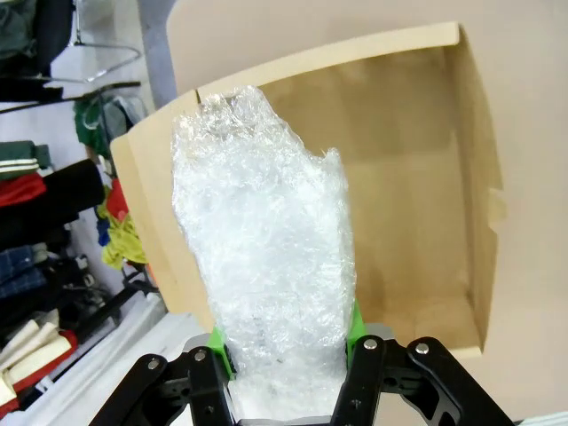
<question>Which of these two is further from the camera: the point at (291, 376), the point at (456, 201)?</question>
<answer>point at (456, 201)</answer>
<question>Need depth of the point at (396, 256) from the camera. Use inches. A rough figure will do. Digits only.</question>
<answer>12</answer>
<question>What's the camera depth reading for the point at (32, 131)? Use inches. A rough figure will do. Digits only.</question>
<answer>74</answer>
<question>the depth at the point at (472, 314)? Use inches. A rough figure will do. Digits only.</question>
<answer>10</answer>
